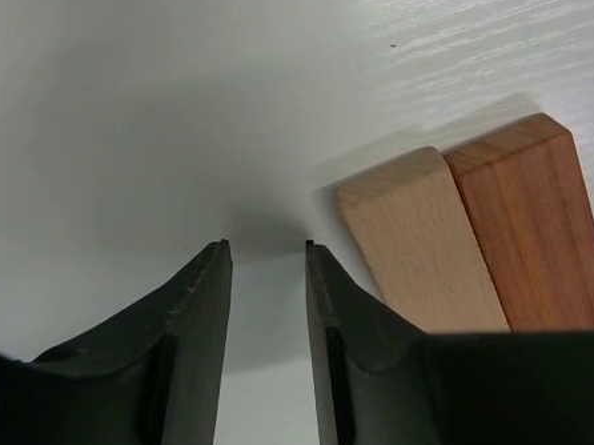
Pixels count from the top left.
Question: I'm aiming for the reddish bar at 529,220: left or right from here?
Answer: Right, I think.

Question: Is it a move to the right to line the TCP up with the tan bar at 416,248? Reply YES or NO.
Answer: YES.

